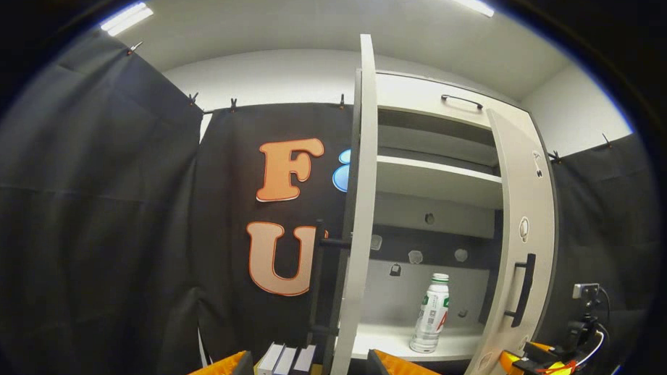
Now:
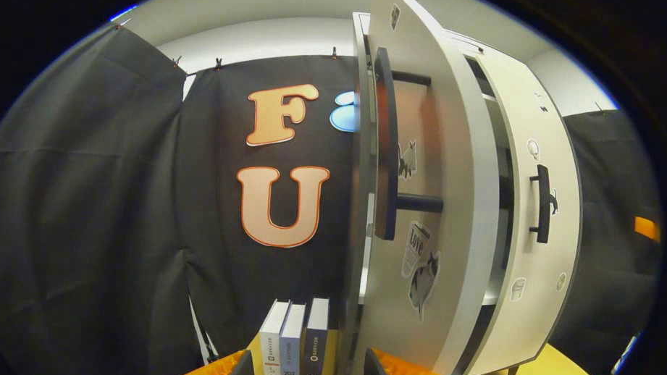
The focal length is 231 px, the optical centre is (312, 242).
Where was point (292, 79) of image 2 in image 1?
[301, 131]
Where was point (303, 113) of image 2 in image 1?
[309, 171]
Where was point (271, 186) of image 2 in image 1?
[276, 241]
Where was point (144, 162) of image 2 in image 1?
[164, 209]
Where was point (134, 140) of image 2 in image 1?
[154, 188]
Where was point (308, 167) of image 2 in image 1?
[309, 227]
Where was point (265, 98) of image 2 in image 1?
[275, 151]
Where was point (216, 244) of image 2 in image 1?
[225, 285]
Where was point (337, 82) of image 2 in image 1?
[343, 136]
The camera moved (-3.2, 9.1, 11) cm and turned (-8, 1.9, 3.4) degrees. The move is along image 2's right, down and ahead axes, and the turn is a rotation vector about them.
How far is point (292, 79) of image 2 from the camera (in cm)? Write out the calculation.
In image 1: (301, 131)
Lens distortion: too large to triangulate
Depth ≈ 70.9 cm
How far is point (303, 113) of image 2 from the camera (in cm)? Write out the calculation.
In image 1: (309, 171)
Lens distortion: too large to triangulate
Depth ≈ 70.2 cm
